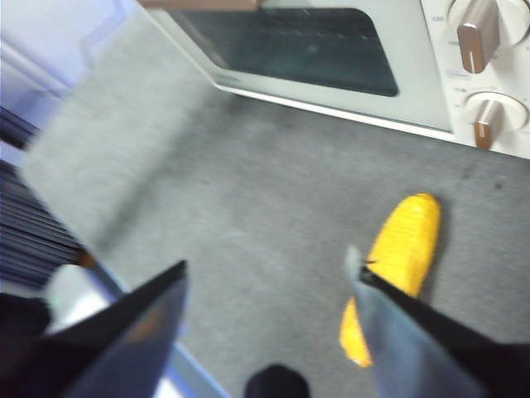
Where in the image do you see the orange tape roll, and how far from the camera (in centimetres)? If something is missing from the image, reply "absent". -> absent
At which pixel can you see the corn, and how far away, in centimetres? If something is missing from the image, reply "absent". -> 406,249, 27.3 centimeters
